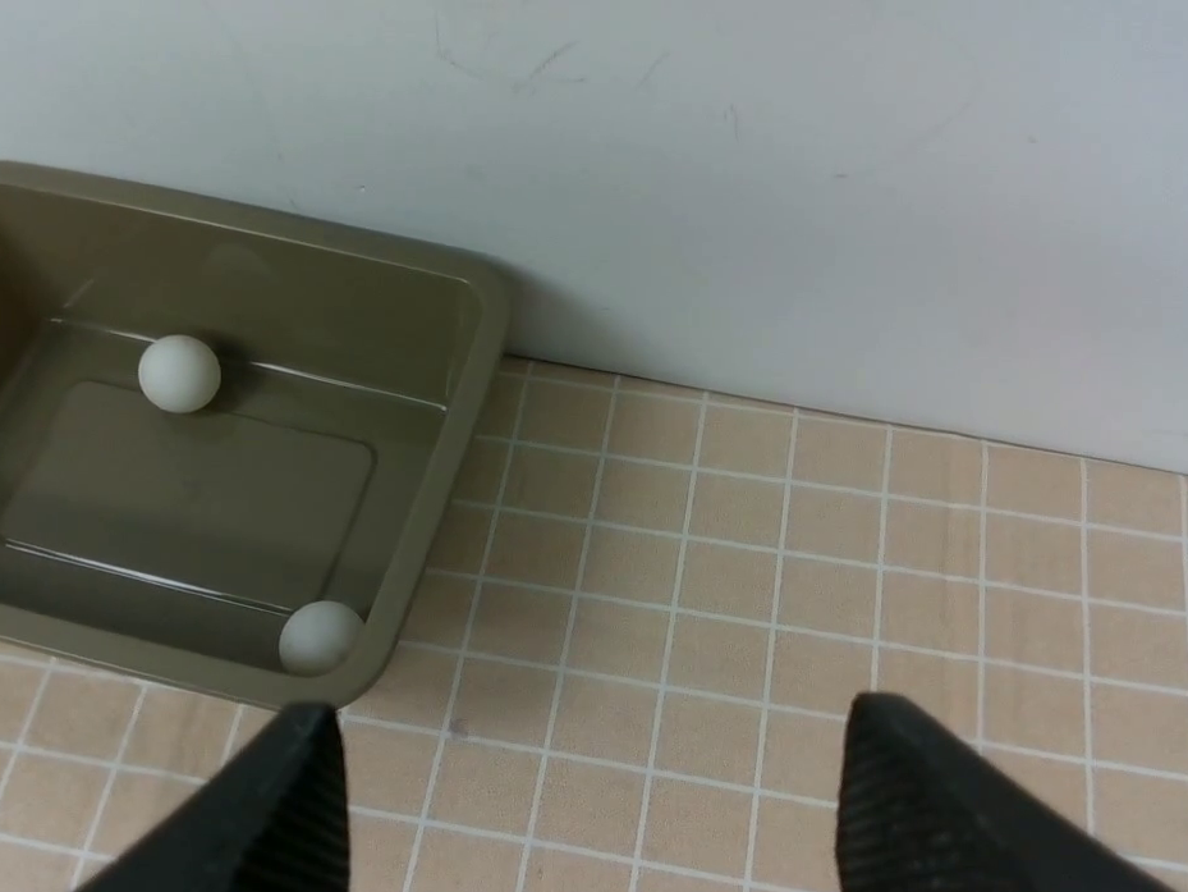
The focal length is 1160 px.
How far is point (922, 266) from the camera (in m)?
0.501
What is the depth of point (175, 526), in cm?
58.8
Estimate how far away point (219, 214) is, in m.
0.565
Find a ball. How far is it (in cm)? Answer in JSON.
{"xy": [178, 373], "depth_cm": 59.1}
